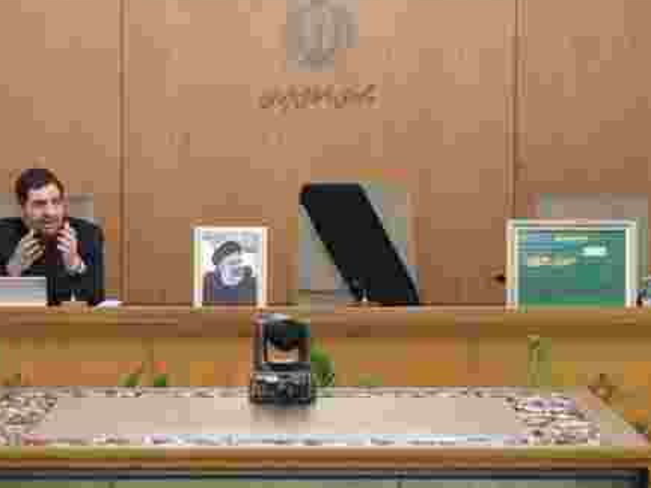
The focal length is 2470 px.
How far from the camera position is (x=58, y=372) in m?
8.94

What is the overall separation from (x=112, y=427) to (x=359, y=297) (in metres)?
4.29

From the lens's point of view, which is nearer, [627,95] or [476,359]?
[476,359]

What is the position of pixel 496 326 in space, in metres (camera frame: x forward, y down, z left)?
(8.90, 0.30, -0.61)

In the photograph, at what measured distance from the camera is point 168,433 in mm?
4782

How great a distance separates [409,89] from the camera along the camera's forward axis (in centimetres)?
1104

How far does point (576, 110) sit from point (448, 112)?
57 centimetres

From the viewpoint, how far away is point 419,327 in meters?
8.90

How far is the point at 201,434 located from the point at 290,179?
6318 millimetres

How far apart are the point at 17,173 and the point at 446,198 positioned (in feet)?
6.27

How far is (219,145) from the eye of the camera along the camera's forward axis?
11.0 meters

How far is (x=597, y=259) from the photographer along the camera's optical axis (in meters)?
9.12

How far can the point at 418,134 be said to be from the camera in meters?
11.0

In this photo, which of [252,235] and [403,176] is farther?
[403,176]

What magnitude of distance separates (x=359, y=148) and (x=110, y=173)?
43.8 inches

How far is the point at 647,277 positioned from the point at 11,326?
2.33 meters

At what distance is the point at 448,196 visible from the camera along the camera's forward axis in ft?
36.2

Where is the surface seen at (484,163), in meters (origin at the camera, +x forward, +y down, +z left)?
(11.02, -0.36, -0.71)

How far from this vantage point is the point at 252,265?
9181mm

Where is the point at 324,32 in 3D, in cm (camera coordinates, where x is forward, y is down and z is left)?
(1101, -94, 0)

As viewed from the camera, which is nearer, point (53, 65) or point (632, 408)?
point (632, 408)
